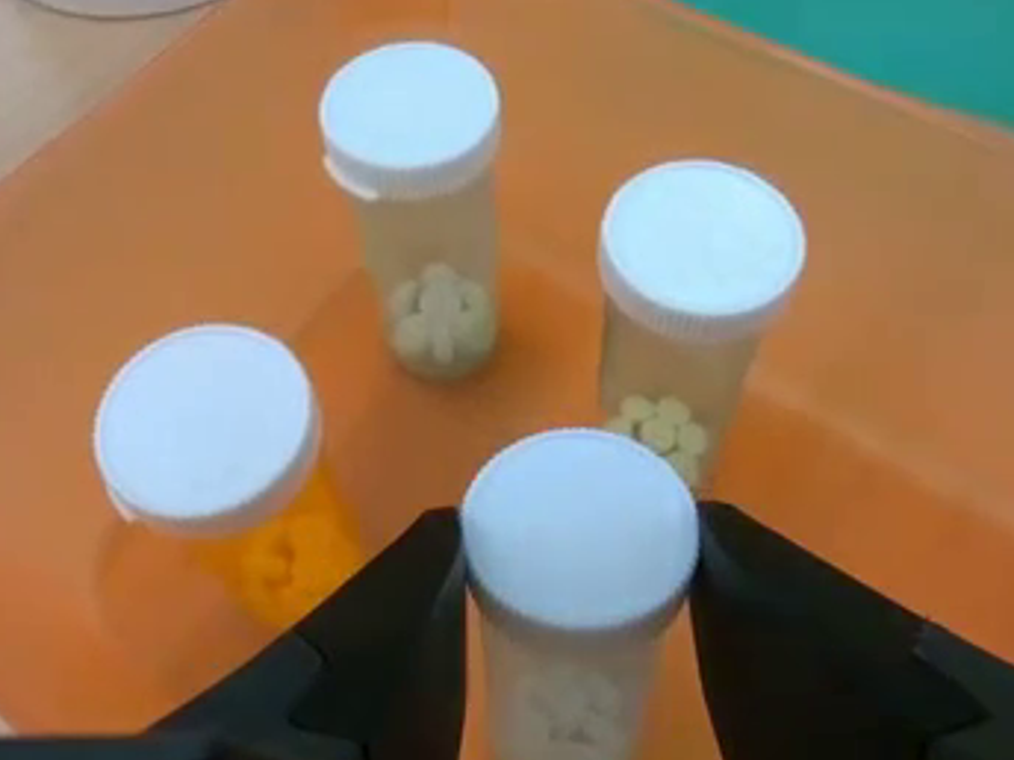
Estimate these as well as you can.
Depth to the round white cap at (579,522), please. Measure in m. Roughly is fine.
The round white cap at (579,522) sits about 0.10 meters away.
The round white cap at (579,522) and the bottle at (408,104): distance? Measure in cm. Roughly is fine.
Somewhere around 7 centimeters.
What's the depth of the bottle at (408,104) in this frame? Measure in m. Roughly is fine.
0.14 meters or so.
